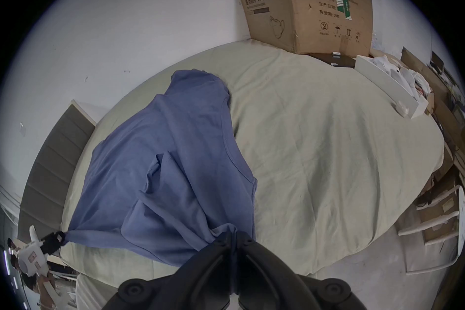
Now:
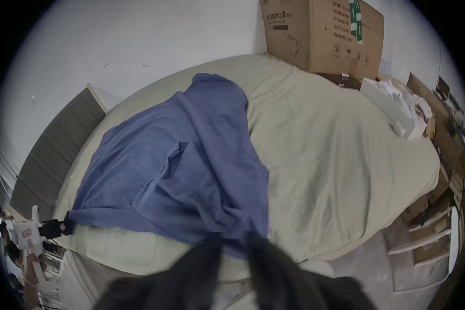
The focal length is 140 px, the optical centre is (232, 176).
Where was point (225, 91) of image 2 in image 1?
[206, 87]
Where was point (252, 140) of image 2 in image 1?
[238, 141]
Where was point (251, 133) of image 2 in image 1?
[236, 133]
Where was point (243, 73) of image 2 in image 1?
[225, 64]
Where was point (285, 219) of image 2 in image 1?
[281, 234]
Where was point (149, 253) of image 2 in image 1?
[147, 275]
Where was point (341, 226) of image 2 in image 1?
[347, 235]
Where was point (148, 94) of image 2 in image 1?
[131, 100]
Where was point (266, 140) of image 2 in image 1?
[254, 139]
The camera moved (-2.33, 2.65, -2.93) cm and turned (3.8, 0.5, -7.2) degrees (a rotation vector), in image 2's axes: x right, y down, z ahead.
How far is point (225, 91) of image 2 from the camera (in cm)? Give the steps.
Same point in image 1: (206, 87)
Lens distortion: too large to triangulate
Depth by eye ≈ 36.4 cm
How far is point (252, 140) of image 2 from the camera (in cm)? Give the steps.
Same point in image 1: (238, 141)
Lens distortion: small
Corrected for the turn = (238, 141) rotated by (-3.8, -0.5, 7.2) degrees = (240, 152)
Disparity in x = 240 − 252 = -12 px
Pixels from centre = 240 − 232 = 8 px
Depth = (focal length × move right − pixels from centre × move ahead) / disparity = (140 × (-2.33) − 8 × (-2.93)) / (-12) = (-326.2 − (-23.44)) / (-12) = -302.76 / (-12) = 25.2 cm
